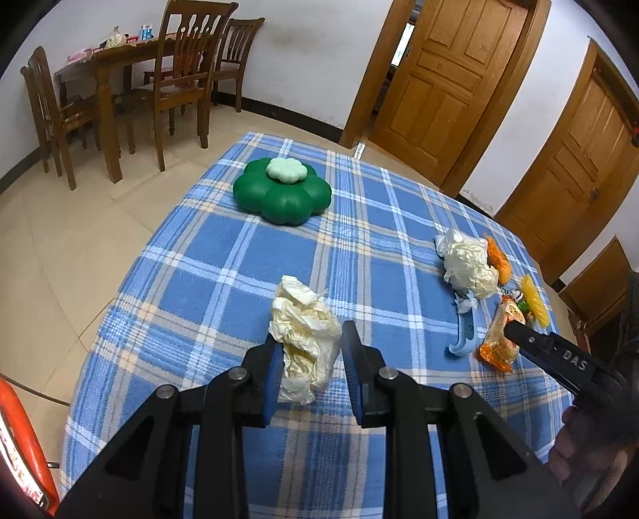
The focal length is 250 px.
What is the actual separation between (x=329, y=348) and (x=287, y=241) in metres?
0.119

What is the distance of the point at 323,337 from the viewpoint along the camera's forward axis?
0.107 meters

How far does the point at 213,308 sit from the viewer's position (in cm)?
15.3

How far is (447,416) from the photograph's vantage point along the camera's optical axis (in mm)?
59

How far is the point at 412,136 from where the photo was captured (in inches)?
68.15

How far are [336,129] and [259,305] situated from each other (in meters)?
1.878

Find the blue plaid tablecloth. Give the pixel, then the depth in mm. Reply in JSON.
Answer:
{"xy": [224, 275], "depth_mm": 171}

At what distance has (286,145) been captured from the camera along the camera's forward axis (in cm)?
32.8

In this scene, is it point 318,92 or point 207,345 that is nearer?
point 207,345

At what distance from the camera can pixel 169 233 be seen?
17.9cm

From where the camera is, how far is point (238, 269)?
6.97 inches

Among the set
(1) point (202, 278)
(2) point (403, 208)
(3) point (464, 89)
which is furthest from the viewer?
(3) point (464, 89)

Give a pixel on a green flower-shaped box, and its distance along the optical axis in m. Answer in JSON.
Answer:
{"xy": [282, 193], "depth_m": 0.206}

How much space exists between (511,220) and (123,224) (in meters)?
2.657

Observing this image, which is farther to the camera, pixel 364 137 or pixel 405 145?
pixel 364 137

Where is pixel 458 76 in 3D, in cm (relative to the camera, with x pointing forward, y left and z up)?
(119.0, -105.8, 139.8)

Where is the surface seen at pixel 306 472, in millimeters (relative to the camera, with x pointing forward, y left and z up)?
(102, 6, -119)

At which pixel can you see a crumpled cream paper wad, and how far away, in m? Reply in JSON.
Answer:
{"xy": [306, 331], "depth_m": 0.104}

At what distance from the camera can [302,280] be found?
18.7 cm

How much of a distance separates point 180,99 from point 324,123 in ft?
3.715

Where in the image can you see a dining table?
[105, 100]
